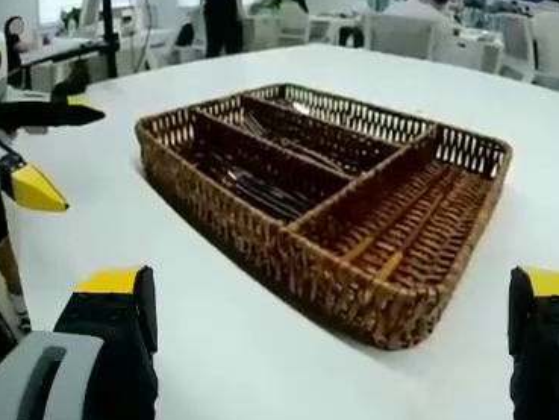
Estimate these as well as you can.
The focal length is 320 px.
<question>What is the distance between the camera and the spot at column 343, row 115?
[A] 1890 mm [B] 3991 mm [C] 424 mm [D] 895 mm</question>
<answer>C</answer>
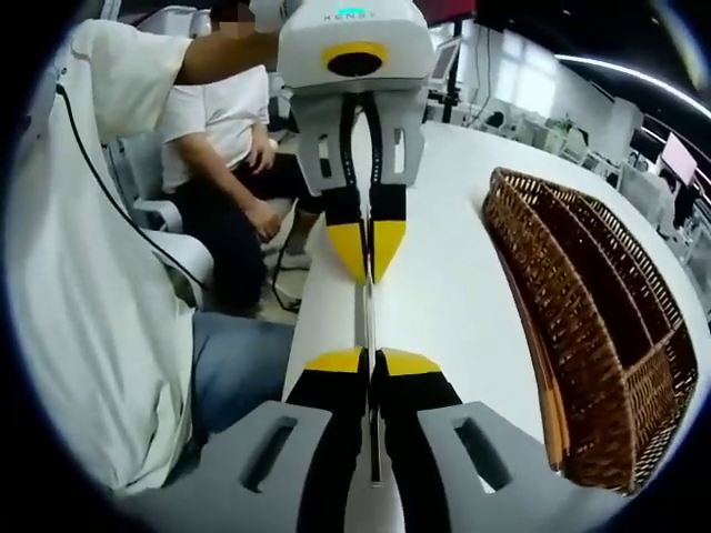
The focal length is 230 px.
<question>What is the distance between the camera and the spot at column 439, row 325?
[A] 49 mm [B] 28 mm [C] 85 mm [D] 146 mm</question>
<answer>D</answer>
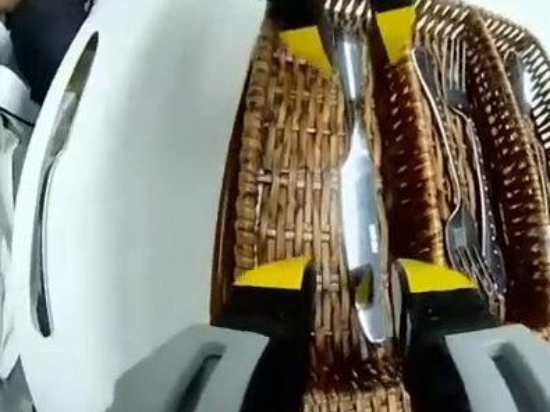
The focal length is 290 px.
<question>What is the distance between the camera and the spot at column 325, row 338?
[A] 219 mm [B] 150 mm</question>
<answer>B</answer>
